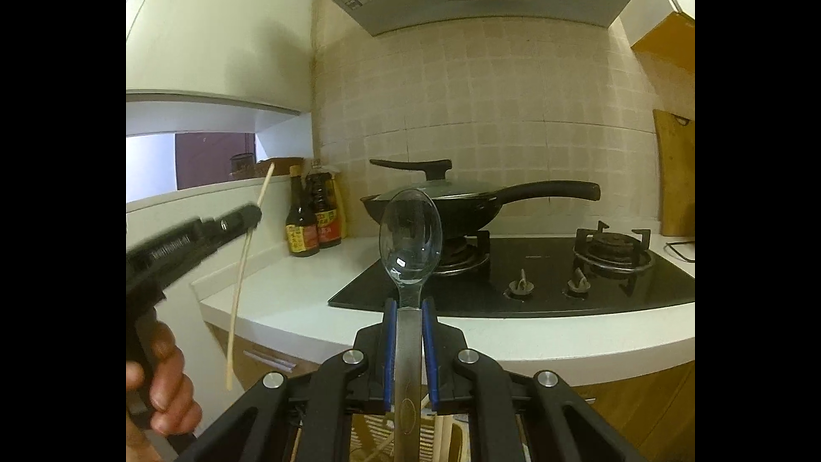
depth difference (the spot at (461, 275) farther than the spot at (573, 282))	13.5 centimeters
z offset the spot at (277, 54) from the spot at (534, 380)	58.6 centimeters
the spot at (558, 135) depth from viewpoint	67.6 centimeters
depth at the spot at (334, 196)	83.4 centimeters
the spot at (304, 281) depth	52.9 centimeters
